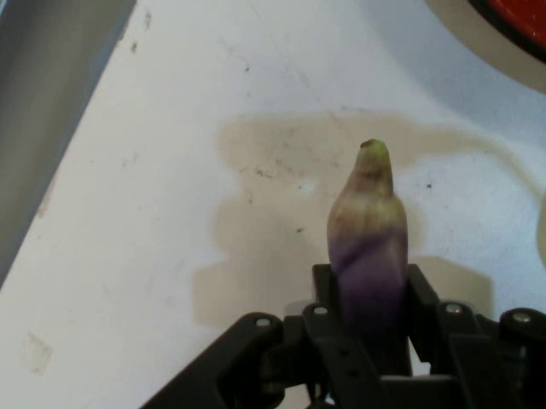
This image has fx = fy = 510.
How far is the spot at pixel <151, 210> located from the spot at pixel <451, 326>? In millimetres, please. Just the number.
194
What's the depth of the spot at pixel <432, 120> in this frame? In millimetres, please. Just the number.
249
Say the depth of the spot at pixel <151, 210>. In millimetres, please. Just the number.
283
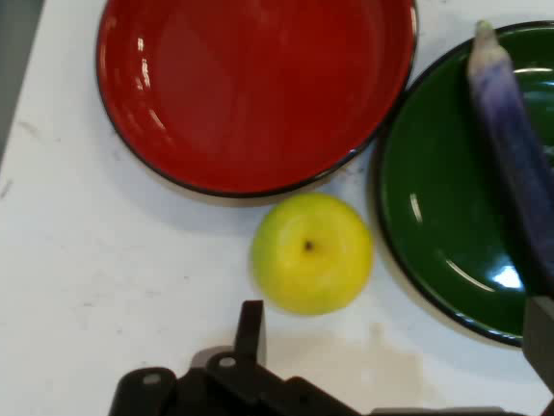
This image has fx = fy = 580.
How far is the spot at pixel <102, 301> located from the spot at pixel <516, 21>? In millimetres, please. Just the number.
384
What's the depth of the spot at pixel <280, 95> in this frame? In millimetres, please. Just the number.
462
Say the depth of the spot at pixel <428, 275>. In millimetres, please. Just the number.
402
